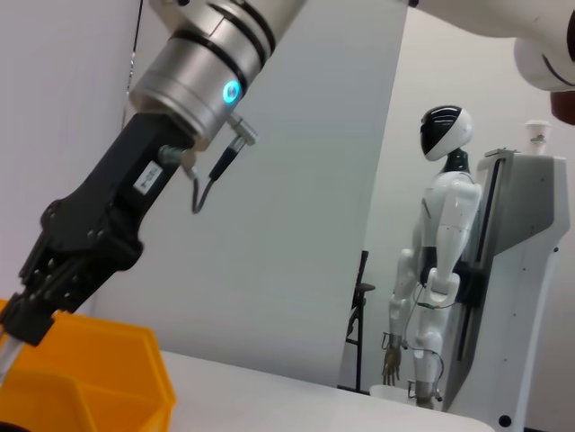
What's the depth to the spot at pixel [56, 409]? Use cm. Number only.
37.6
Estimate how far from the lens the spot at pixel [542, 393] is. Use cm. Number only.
270.8
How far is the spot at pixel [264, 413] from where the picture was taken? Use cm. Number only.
65.8
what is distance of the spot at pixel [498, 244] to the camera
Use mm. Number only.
1959
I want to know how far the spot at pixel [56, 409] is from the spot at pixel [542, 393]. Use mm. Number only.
2831
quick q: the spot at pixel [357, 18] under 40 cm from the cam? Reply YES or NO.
NO
